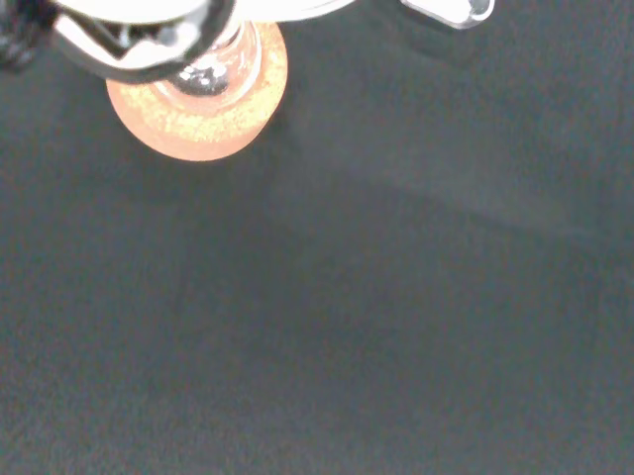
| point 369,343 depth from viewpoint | 0.302 m |
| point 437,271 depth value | 0.319 m |
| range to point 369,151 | 0.316 m |
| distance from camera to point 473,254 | 0.327 m |
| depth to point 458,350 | 0.317 m |
